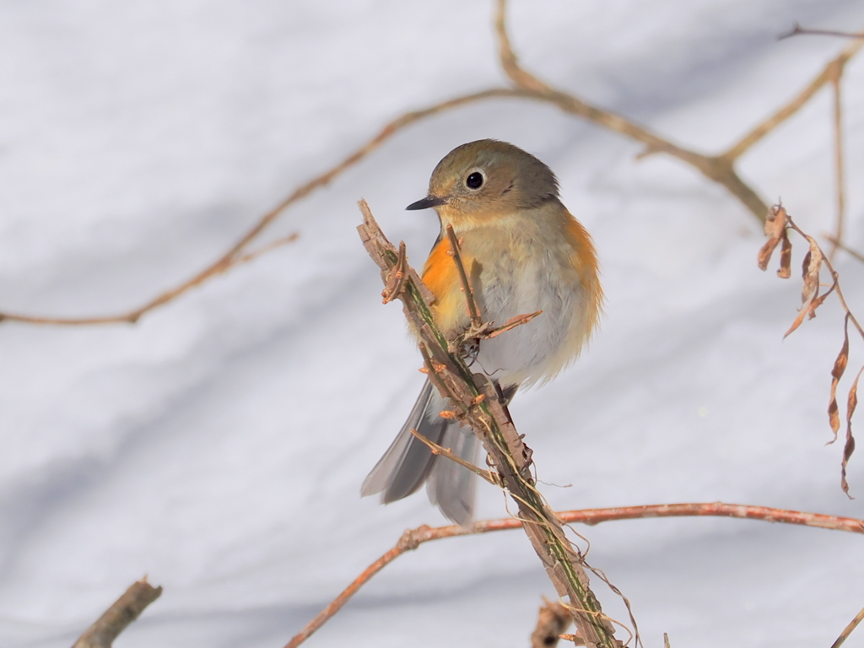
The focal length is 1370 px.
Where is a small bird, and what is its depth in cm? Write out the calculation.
Position in the image: (504, 289)
Edges: (439, 507), (535, 157)
Apparent size = sqrt((535 - 439)**2 + (507 - 157)**2) = 363 px
Actual size ~ 11.0 cm
Depth = focal length * actual size / apparent size = 1370 * 11.0 / 363 = 41.5 cm
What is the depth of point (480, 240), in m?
0.405
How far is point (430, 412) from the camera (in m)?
0.451
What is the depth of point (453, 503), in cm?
41.8
